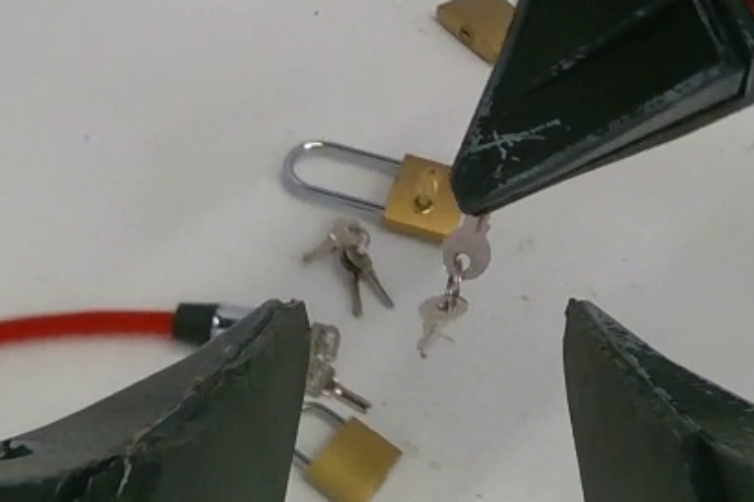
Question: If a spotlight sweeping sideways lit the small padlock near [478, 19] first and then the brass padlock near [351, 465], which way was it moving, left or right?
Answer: left

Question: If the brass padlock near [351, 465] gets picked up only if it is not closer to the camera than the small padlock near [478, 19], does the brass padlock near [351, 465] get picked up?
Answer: no

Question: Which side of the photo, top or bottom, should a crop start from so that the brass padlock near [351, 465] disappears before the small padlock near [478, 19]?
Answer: bottom

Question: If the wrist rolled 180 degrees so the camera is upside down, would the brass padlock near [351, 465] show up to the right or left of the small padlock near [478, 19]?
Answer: right

